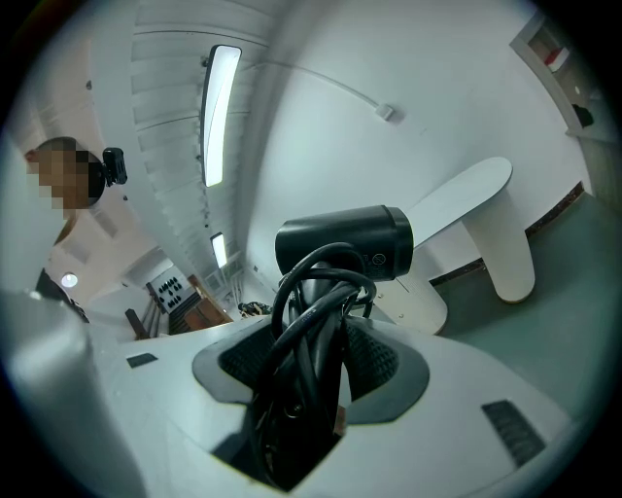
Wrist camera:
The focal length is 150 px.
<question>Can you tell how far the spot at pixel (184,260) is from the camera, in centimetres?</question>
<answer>201.0 centimetres, roughly.</answer>
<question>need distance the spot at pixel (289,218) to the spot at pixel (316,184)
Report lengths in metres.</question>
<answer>Estimated: 0.646 metres.</answer>
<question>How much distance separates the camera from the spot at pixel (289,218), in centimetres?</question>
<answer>That's 183.0 centimetres.</answer>
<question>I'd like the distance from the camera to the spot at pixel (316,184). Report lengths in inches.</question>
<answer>Estimated at 52.2 inches.</answer>
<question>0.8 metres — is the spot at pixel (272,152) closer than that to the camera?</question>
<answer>no</answer>
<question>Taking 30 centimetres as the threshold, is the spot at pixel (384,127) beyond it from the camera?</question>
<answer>yes</answer>
